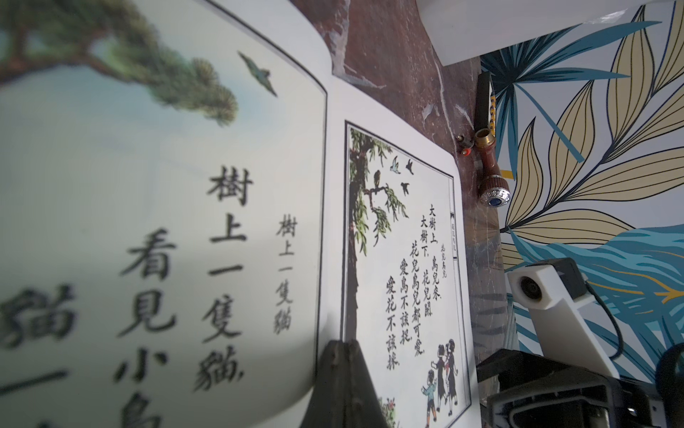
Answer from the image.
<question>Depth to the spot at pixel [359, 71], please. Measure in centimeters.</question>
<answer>13.7 cm</answer>
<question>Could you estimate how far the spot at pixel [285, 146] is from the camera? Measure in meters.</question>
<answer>0.084 m</answer>
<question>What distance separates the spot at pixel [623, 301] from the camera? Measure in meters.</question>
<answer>0.467 m</answer>
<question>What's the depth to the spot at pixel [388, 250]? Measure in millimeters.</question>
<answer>137 mm</answer>
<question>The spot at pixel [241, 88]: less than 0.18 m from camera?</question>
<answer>Yes</answer>
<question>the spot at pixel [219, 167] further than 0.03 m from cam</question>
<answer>Yes</answer>
